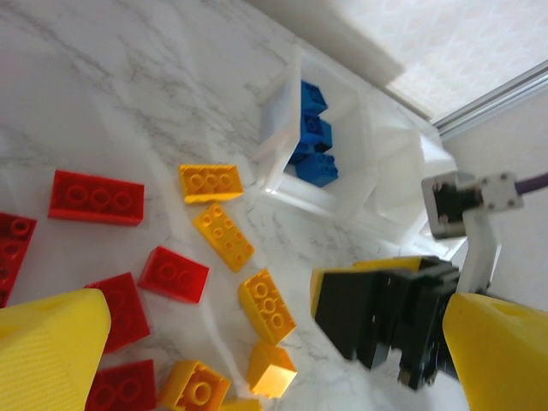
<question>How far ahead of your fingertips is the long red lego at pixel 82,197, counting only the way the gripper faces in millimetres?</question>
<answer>approx. 147 millimeters</answer>
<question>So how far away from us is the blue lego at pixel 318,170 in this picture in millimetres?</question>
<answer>approx. 401 millimeters</answer>
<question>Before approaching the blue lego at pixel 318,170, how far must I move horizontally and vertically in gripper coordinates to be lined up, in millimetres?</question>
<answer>49 millimeters right / 90 millimeters down</answer>
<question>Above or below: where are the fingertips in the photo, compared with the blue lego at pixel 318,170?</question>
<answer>below</answer>
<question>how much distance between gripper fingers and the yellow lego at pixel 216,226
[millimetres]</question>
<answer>approx. 232 millimeters</answer>
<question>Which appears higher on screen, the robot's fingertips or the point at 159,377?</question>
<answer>the robot's fingertips</answer>
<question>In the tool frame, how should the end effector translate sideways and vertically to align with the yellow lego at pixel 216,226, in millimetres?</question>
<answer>59 millimeters left / 104 millimeters down</answer>
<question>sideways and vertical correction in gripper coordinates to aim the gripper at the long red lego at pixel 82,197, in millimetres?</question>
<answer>145 millimeters left / 45 millimeters down</answer>
